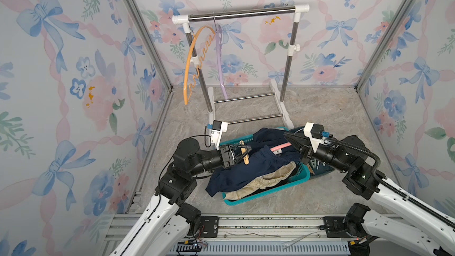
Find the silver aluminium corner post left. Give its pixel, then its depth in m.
(148, 35), 0.978 m
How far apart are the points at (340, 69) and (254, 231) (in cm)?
96.7
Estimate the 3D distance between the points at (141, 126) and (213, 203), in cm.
51.4
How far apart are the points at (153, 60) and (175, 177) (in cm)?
76.7
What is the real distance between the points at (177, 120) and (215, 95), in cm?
25.1
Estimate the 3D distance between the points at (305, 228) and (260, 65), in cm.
82.7
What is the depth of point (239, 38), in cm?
102.6
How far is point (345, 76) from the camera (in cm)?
121.7
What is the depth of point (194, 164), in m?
0.54
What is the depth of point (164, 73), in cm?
117.5
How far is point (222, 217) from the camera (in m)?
0.79
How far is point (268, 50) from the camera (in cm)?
108.2
